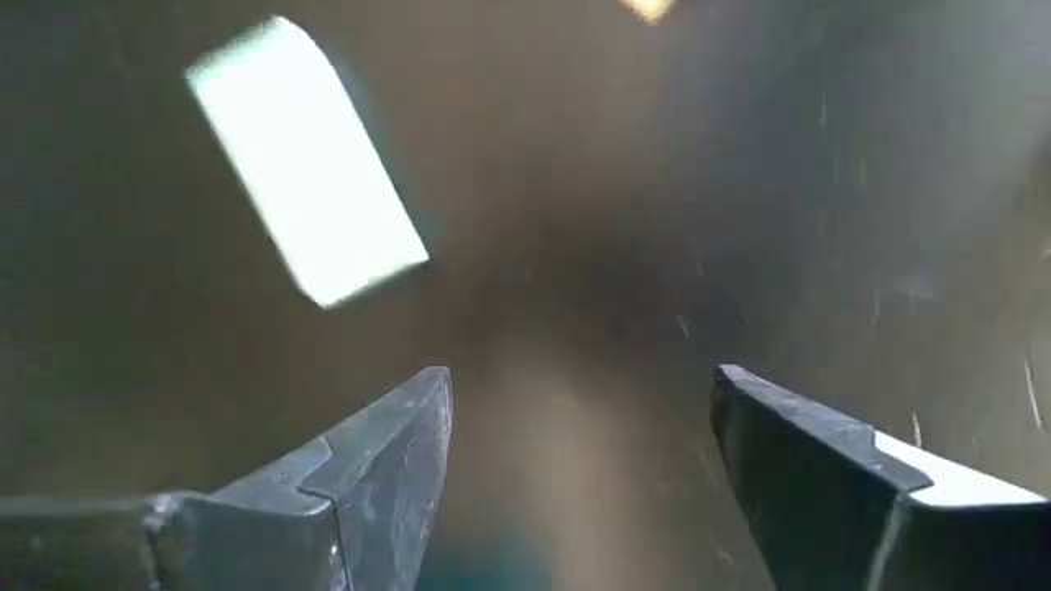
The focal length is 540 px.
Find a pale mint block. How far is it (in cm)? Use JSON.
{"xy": [307, 161], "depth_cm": 14.4}
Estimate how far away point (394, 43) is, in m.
0.138
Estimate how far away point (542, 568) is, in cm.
15.8
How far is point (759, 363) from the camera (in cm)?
14.5
